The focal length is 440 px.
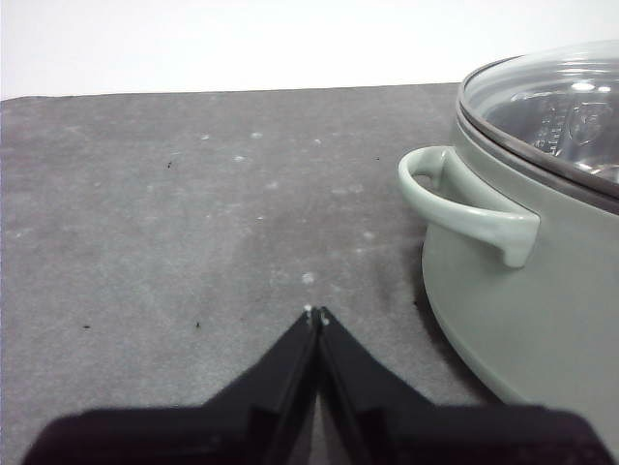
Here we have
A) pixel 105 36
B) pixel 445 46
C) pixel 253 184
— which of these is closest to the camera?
pixel 253 184

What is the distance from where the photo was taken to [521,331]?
0.187m

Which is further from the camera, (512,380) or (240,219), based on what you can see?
(240,219)

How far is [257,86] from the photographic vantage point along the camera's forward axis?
71.4 centimetres

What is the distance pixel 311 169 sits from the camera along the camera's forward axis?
1.562 ft

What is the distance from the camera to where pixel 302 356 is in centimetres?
9.9

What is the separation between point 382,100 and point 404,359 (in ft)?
1.592

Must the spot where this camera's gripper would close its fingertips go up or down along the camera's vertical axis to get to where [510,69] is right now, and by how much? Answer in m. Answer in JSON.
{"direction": "up", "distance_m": 0.130}

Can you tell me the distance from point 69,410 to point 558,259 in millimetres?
253

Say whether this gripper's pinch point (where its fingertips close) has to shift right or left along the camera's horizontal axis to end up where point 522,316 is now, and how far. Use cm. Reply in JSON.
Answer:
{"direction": "right", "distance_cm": 8.6}

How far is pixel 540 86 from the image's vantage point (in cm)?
28.5

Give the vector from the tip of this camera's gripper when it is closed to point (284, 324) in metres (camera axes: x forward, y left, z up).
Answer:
(0.157, 0.021, -0.033)

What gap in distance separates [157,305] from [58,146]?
346 mm

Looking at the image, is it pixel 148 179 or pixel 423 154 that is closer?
pixel 423 154

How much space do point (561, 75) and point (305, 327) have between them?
26.9 centimetres

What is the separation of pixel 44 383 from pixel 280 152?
33.6cm

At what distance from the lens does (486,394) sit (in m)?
0.242

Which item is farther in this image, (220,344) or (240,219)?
(240,219)

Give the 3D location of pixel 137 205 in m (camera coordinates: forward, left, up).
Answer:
(0.418, 0.170, 0.026)

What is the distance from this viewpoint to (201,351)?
0.892ft

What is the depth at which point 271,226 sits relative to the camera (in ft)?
1.266

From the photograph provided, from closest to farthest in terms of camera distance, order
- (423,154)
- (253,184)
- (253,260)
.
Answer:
(423,154) → (253,260) → (253,184)

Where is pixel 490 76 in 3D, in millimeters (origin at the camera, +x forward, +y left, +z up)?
(270, -106, 96)

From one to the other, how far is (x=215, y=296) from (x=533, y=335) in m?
0.207

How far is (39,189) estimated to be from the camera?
448 millimetres

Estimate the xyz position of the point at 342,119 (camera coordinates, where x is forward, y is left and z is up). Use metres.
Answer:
(0.598, -0.035, 0.154)

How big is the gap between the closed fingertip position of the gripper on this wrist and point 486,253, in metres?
0.096
